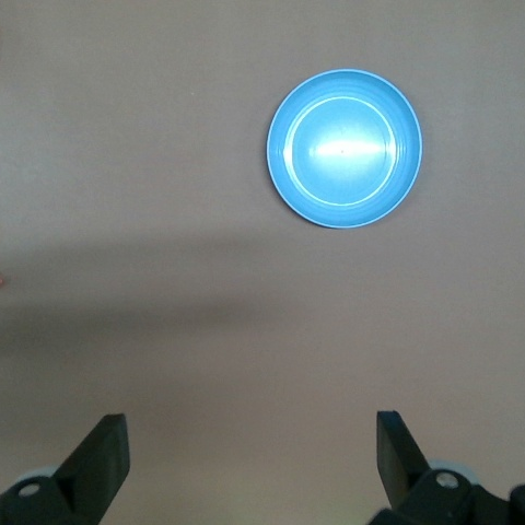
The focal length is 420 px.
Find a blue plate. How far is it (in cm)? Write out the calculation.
Position in the image: (346, 137)
Edges: (344, 70), (344, 228)
Size in pixels = 228 - 70 = 158 px
Real size ~ 19.6 cm
Distance from the camera = focal length * real size / size in pixels = 420 * 19.6 / 158 = 52.1 cm
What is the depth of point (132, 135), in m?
0.558
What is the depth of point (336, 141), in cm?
55.1
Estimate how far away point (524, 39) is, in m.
0.526
